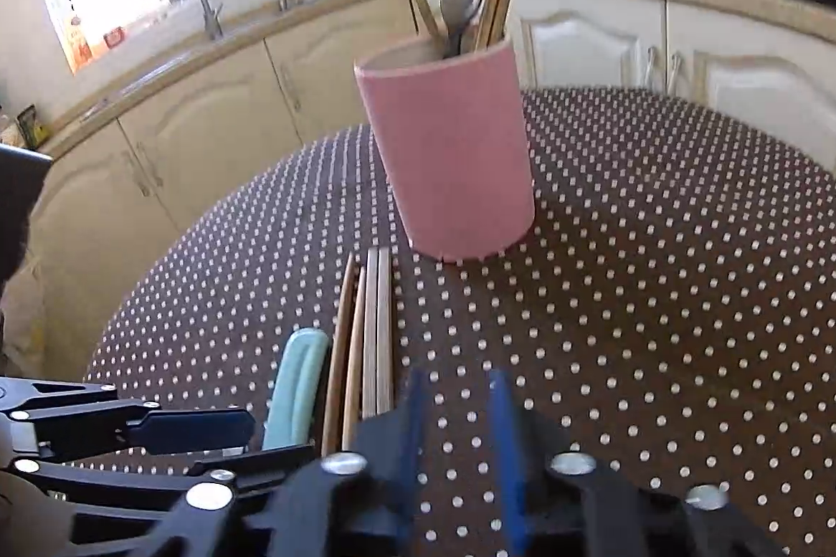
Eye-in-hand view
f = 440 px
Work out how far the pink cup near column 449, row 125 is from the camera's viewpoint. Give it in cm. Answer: 19.3cm.
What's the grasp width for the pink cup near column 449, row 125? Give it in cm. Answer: 7.4cm.
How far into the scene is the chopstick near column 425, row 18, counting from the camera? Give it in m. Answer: 0.218m.
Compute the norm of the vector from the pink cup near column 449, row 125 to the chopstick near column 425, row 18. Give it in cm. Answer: 8.0cm.
